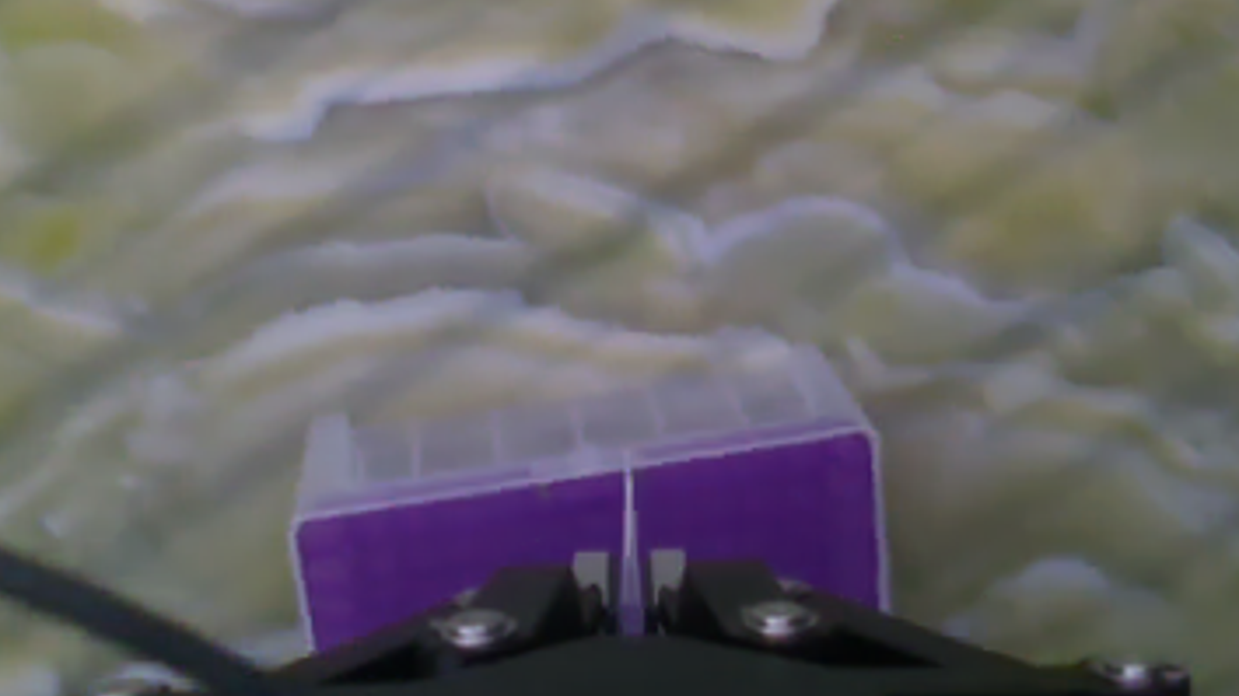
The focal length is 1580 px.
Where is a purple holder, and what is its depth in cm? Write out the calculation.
Pixel: (705, 463)
Endpoints: (294, 528), (876, 479)
Size in pixels = √((876 − 294)² + (528 − 479)²) = 584 px
Actual size ≈ 12.0 cm
Distance from the camera = focal length × actual size ÷ size in pixels = 1580 × 12.0 ÷ 584 = 32.5 cm
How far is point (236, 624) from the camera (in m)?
0.370
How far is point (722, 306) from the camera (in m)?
0.364
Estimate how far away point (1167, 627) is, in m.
0.410
